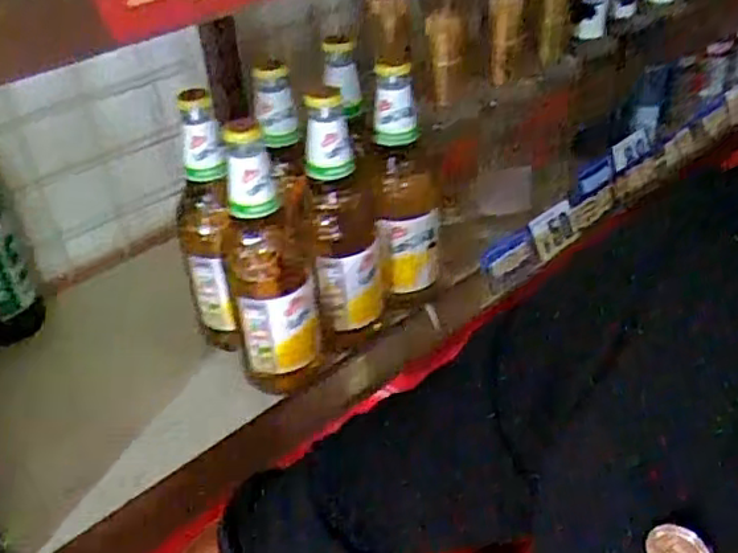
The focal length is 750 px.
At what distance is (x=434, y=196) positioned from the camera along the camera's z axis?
0.700 m

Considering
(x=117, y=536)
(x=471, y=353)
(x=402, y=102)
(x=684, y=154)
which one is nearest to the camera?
(x=117, y=536)

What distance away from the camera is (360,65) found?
0.661 m

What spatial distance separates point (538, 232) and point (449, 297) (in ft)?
0.440

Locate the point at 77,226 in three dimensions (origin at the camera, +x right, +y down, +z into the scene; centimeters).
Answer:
(-30.8, -5.2, 79.8)

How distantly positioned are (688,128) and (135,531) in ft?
2.521

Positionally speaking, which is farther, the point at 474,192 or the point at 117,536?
the point at 474,192

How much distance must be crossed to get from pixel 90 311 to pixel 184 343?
0.100 meters

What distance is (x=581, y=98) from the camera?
76.3cm

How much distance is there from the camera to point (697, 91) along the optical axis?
3.027 ft

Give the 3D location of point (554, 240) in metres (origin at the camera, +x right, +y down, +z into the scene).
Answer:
(0.197, -0.039, 0.799)

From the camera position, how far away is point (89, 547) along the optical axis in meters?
0.536

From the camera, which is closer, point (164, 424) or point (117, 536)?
point (117, 536)

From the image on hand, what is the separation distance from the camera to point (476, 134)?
68.9 centimetres

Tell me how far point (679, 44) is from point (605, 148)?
166 millimetres

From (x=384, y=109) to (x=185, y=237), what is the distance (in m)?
0.193

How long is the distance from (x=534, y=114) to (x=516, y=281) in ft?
0.545

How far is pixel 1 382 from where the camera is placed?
0.718 meters

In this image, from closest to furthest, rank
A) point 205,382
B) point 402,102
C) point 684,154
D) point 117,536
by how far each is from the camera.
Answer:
point 117,536 → point 402,102 → point 205,382 → point 684,154

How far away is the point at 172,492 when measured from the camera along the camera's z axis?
0.572 metres

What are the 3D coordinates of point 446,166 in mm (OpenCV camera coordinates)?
(70, -101, 687)

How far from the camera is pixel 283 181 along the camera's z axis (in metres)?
0.642
